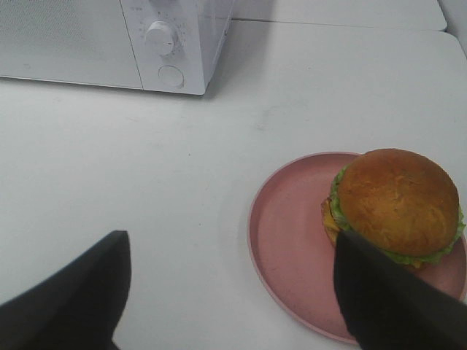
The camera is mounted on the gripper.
remaining fingertip advance to the burger near 398,200: 15.8 cm
measured fingertip distance to the pink plate near 292,249: 26.8 cm
L/R of the burger near 398,200 w.r.t. gripper: right
